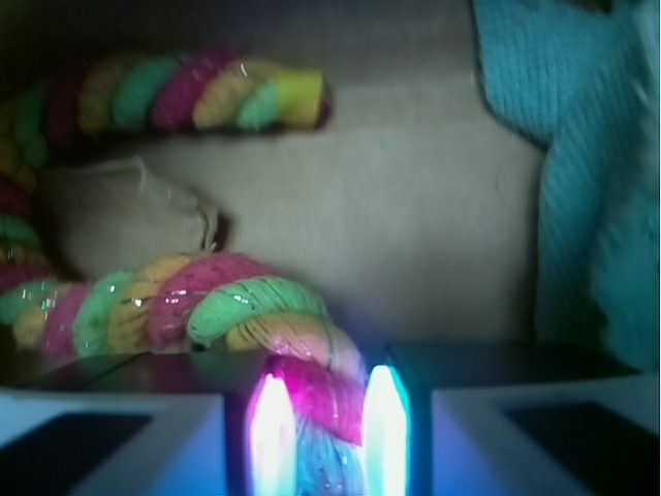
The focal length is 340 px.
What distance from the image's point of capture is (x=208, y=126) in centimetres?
7.9

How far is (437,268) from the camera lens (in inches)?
3.00

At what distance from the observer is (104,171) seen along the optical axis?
0.085 meters

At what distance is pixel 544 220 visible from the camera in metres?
0.069

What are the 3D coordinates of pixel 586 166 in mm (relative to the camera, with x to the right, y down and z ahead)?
(52, -16, 61)

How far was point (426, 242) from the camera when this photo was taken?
77 millimetres

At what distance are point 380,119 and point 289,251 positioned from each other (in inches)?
1.48

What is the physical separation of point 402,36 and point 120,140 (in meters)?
0.074

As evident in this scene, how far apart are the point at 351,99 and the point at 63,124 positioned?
0.225 feet

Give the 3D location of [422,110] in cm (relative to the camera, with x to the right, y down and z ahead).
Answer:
(2.5, -3.3, 7.7)

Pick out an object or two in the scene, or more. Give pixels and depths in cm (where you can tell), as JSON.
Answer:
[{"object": "rope", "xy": [206, 300]}, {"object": "teal cloth", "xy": [589, 177], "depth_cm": 6.0}]

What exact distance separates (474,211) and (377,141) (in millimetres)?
27

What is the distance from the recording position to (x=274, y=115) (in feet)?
0.255

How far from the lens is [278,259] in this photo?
8.3 cm

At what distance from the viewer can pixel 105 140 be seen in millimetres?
83
